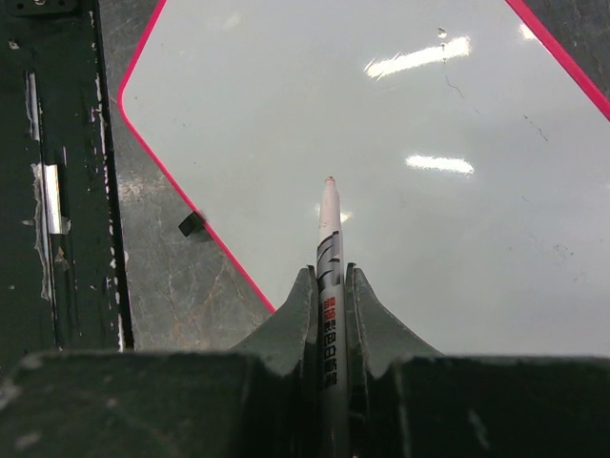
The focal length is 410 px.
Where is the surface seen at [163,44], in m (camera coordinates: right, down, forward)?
(-0.116, -0.153, 0.352)

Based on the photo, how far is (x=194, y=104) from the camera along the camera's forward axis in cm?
35.5

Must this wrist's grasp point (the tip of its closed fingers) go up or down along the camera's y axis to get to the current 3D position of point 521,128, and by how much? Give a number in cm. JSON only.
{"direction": "up", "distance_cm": 7.6}

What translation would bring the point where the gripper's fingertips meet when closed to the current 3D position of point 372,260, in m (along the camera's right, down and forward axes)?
(0.040, 0.006, 0.162)

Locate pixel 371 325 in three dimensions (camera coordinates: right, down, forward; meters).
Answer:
(0.015, 0.021, 0.089)

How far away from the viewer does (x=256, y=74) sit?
12.35 inches

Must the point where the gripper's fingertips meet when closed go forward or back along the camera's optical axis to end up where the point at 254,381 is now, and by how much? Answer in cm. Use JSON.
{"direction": "back", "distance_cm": 11.5}

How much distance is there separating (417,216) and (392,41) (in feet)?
0.375

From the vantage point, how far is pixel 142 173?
43.0cm

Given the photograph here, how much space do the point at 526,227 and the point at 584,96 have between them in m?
0.080

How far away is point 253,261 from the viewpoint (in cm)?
37.9

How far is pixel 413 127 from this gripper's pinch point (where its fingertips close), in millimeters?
154

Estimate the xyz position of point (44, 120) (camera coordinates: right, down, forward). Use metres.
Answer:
(-0.261, -0.109, 0.437)

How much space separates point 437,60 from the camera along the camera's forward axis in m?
0.244

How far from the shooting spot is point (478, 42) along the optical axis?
230mm

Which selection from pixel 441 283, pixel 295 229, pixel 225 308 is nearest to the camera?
pixel 441 283

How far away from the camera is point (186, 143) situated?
376mm

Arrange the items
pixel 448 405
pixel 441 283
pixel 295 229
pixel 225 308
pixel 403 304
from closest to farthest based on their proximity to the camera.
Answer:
pixel 448 405, pixel 441 283, pixel 403 304, pixel 295 229, pixel 225 308

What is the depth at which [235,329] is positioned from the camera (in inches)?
16.11

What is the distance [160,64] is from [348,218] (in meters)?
0.210

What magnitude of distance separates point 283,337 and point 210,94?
0.300m

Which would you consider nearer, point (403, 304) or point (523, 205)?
point (523, 205)

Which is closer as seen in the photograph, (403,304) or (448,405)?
(448,405)

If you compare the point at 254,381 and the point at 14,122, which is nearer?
the point at 254,381

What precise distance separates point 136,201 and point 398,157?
0.908ft

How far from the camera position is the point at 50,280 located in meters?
0.416

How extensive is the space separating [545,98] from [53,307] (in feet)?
1.469
